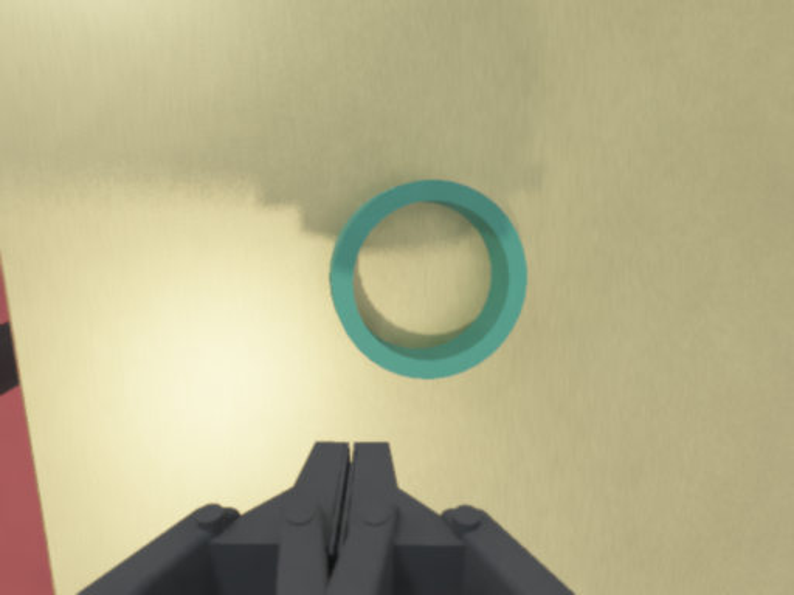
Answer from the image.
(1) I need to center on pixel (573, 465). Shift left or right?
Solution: right
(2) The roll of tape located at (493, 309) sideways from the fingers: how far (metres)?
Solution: 0.058 metres to the right
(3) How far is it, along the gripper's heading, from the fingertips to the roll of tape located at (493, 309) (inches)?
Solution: 6.0 inches
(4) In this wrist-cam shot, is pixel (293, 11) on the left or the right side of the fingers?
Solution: left
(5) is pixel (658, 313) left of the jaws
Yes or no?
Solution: no
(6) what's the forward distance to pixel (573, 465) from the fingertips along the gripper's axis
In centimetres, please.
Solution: 15.9 centimetres
